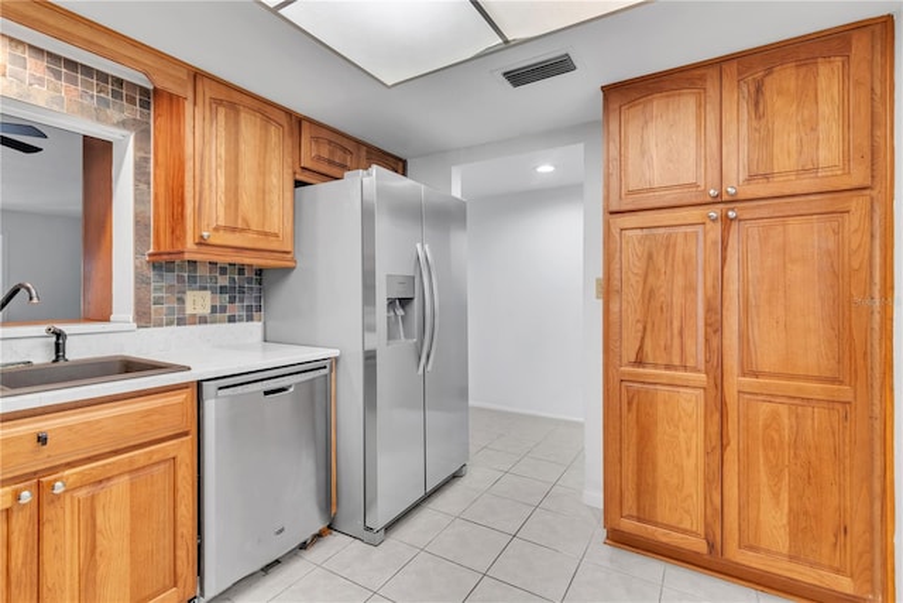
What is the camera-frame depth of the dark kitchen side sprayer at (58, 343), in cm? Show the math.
Edge pixels: (54, 325), (62, 362)
Real span across the line of sight ≈ 14.7 cm
Apparent span = sqrt((62 - 54)^2 + (362 - 325)^2) = 38 px
Focal length ≈ 440 px
Depth = focal length * real span / apparent span = 440 * 14.7 / 38 = 170.2 cm
